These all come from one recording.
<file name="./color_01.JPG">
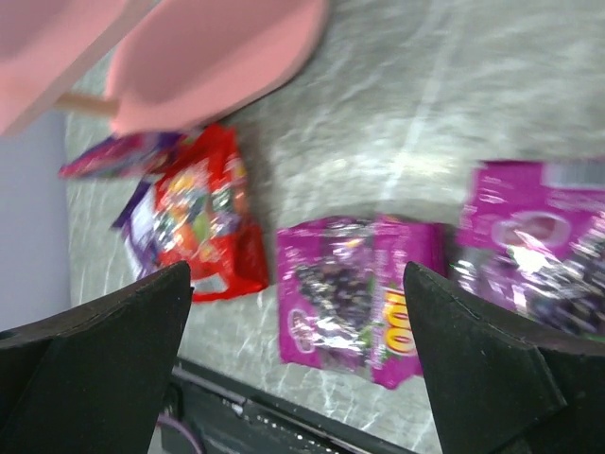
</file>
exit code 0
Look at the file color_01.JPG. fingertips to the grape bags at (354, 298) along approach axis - 7cm.
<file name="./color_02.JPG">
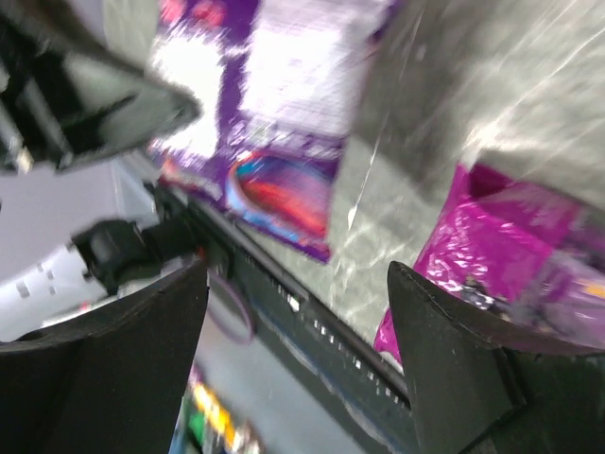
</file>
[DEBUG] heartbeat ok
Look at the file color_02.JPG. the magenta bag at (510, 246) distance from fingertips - 10cm.
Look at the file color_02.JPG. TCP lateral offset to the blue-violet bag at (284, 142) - 1cm left.
